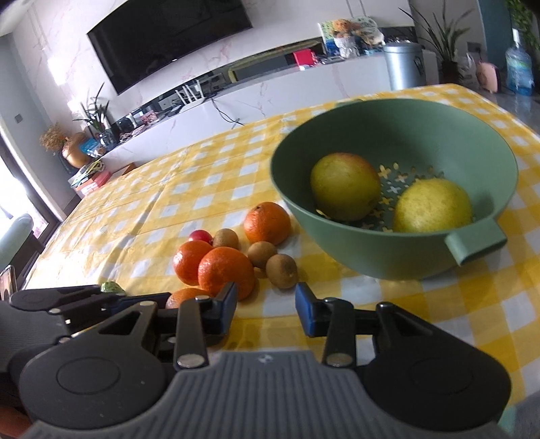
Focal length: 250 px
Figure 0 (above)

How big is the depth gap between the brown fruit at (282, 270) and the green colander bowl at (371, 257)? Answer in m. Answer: 0.062 m.
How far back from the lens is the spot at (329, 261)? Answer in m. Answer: 0.207 m.
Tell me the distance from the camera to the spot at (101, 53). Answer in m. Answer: 1.341 m.
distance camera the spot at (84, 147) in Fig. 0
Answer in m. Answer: 1.863 m.
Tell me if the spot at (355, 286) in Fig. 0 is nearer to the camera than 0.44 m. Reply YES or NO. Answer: YES.
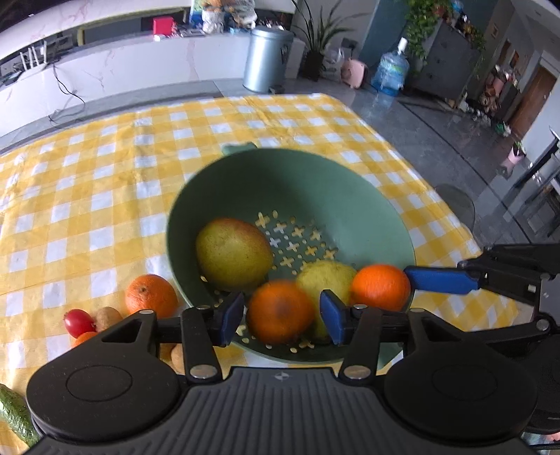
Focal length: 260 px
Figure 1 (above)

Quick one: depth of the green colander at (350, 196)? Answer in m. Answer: 0.257 m.
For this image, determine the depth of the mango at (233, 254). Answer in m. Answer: 0.197 m.
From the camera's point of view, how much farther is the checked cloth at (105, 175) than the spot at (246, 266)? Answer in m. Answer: 0.085 m.
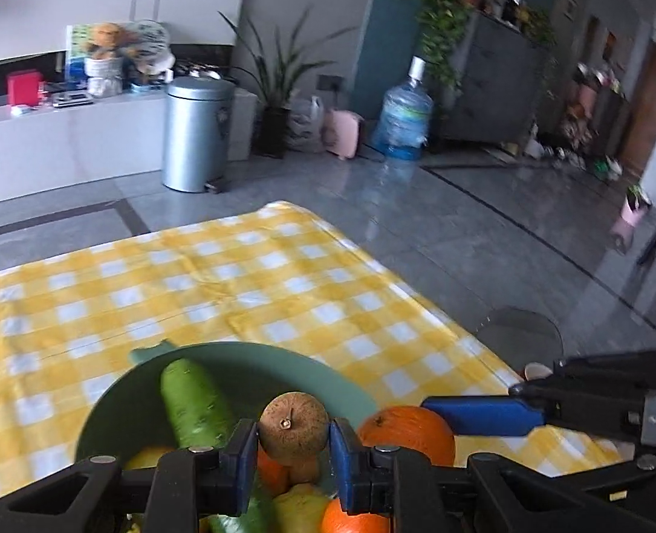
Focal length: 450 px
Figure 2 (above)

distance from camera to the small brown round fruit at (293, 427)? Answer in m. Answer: 0.145 m.
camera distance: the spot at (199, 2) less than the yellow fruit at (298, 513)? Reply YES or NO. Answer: NO.
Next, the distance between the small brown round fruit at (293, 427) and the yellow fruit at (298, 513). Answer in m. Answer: 0.116 m.
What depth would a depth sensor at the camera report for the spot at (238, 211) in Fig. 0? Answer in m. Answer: 0.305 m.
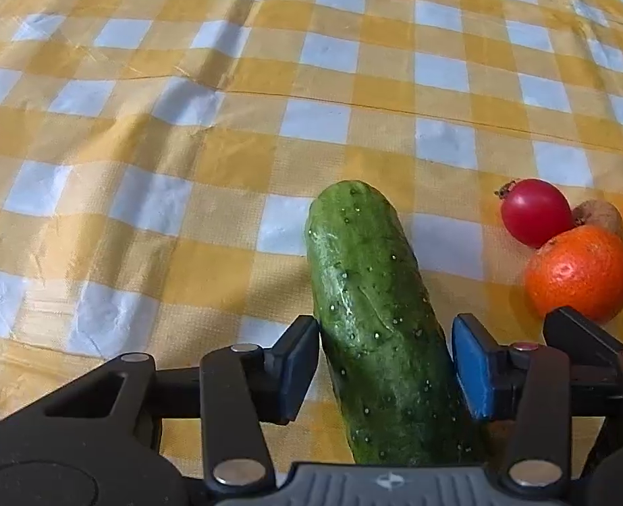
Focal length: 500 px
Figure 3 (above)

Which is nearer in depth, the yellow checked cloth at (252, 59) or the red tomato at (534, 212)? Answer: The red tomato.
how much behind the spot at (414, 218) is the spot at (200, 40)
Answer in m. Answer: 0.049 m.
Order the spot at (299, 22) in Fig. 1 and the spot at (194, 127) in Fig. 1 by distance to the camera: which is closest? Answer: The spot at (194, 127) in Fig. 1.
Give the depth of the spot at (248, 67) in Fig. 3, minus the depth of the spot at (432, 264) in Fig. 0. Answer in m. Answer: 0.130 m.
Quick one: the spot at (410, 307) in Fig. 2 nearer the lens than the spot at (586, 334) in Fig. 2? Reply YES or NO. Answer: YES.
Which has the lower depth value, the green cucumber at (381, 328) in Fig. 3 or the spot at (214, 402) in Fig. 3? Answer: The spot at (214, 402) in Fig. 3.
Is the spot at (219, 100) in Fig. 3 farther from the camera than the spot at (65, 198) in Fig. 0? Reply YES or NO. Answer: NO.
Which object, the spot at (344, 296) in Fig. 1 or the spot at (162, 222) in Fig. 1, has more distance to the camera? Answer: The spot at (162, 222) in Fig. 1.
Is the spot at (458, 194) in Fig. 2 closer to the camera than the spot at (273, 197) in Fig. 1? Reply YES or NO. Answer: NO.
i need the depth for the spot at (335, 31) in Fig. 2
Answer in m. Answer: 2.157 m.
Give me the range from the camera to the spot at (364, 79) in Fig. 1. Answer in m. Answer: 1.798 m.
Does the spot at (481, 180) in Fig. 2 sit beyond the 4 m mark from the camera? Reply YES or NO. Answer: NO.
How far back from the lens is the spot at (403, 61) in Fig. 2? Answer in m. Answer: 2.519 m.
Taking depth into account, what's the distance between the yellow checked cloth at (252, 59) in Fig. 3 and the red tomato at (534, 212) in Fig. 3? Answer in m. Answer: 0.162 m.
